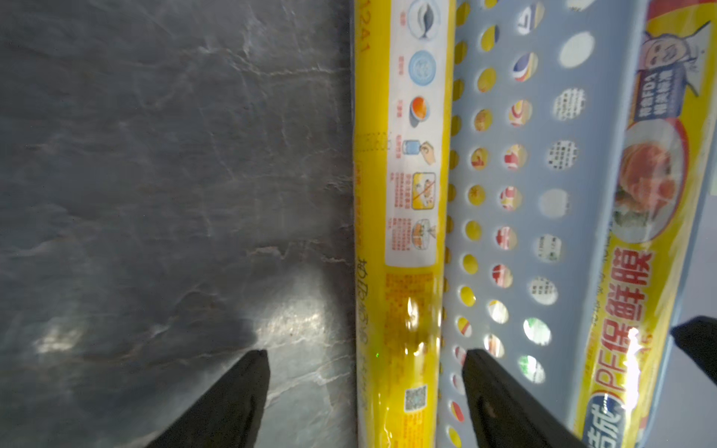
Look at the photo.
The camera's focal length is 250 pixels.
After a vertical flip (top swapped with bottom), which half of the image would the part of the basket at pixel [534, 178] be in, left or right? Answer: right
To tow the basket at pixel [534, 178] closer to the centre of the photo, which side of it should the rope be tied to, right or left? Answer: left
